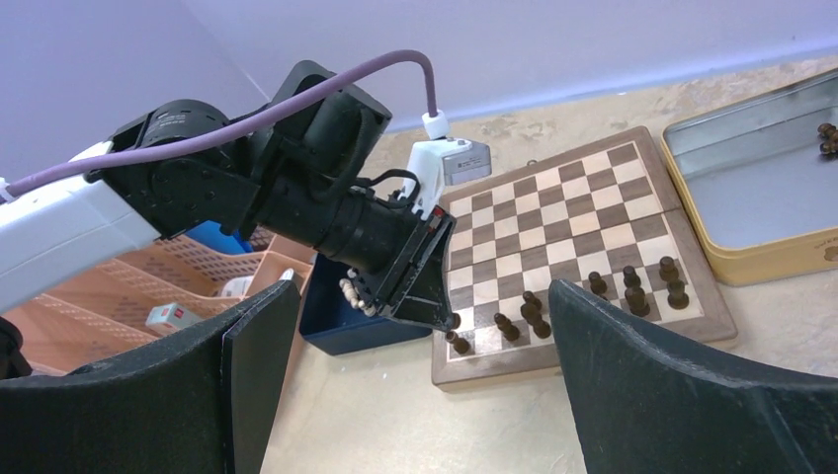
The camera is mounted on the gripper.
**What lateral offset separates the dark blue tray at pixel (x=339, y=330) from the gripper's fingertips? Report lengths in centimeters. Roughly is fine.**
left by 11 cm

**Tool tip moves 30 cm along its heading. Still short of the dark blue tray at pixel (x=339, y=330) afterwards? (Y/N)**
N

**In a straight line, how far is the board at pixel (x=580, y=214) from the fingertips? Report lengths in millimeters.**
393 mm

